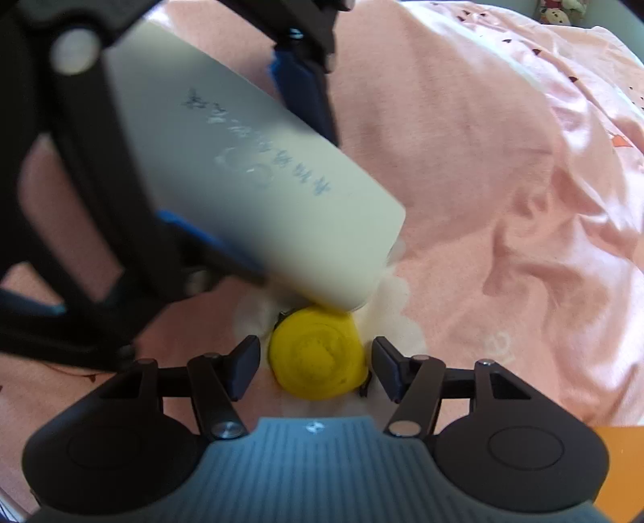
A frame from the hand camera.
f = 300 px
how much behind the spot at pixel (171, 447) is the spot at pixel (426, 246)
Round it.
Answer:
12 cm
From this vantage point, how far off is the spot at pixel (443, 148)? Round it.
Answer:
13 cm
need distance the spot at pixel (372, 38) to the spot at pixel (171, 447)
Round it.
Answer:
16 cm
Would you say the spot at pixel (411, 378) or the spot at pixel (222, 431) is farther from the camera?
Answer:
the spot at pixel (411, 378)
